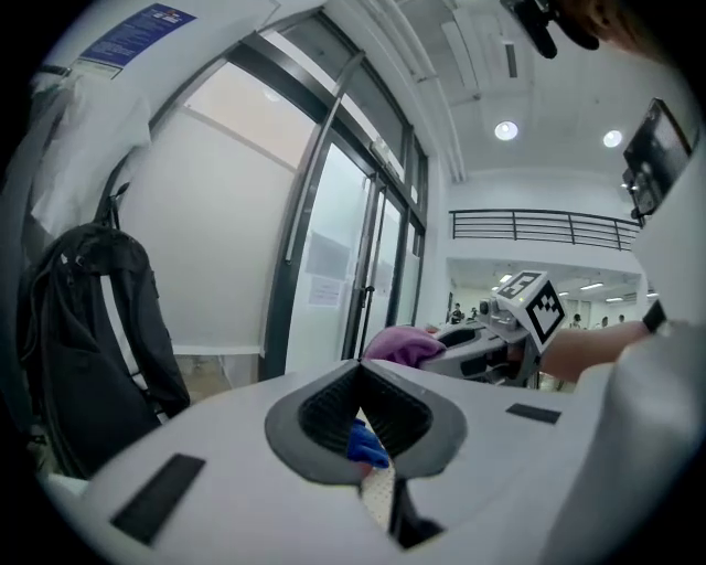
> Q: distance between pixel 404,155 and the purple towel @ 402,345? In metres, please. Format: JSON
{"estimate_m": 3.140}
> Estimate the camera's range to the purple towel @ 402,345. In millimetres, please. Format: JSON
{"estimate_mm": 161}
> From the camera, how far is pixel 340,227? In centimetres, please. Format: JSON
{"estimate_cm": 134.8}
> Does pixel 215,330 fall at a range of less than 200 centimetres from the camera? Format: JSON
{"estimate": true}
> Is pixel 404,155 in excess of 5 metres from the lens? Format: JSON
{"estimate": false}
